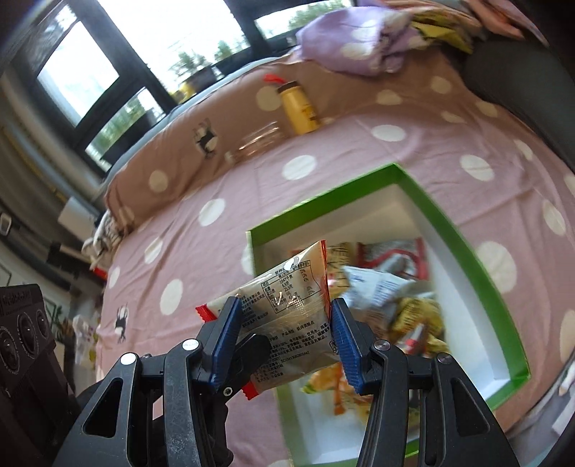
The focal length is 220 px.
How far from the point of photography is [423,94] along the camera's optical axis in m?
0.410

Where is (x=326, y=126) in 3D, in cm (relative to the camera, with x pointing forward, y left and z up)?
(46.2, -9.5, 28.1)

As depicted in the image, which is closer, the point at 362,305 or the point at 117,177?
the point at 362,305

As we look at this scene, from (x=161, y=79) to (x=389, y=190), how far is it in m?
1.280

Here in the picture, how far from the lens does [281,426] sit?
13.2cm

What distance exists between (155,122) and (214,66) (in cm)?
46.9

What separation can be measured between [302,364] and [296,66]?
610 mm

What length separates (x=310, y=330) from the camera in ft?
0.371

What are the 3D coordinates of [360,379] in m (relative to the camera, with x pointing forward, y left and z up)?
(0.065, -0.027, -0.048)

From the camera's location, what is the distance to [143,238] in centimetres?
54.6

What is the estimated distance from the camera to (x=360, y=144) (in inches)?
14.86

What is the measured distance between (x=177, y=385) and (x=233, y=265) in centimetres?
29.6

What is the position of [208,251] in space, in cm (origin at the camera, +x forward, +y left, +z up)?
(39.3, 14.2, -0.9)

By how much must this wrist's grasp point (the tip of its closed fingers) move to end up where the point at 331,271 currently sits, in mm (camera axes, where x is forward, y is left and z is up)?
(108, -49, 9)

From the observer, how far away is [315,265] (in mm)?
119

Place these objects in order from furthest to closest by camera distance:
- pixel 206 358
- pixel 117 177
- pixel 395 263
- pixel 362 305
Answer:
pixel 117 177 → pixel 395 263 → pixel 362 305 → pixel 206 358

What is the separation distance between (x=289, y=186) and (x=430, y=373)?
37.0 centimetres

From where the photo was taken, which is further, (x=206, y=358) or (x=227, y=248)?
(x=227, y=248)

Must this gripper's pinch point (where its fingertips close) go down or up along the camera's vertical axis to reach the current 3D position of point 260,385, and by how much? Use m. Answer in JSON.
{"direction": "down", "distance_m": 0.051}

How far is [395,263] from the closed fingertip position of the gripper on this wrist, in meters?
0.146

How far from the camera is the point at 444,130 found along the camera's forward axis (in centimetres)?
32.4

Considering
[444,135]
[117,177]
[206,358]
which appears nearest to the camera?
[206,358]

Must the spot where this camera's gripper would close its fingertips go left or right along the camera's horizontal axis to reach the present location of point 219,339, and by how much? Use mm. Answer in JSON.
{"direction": "left", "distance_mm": 28}

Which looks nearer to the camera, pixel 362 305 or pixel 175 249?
pixel 362 305

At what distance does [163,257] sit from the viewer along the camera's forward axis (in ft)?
1.466

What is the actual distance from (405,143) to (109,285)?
83.4 centimetres

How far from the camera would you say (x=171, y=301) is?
368mm
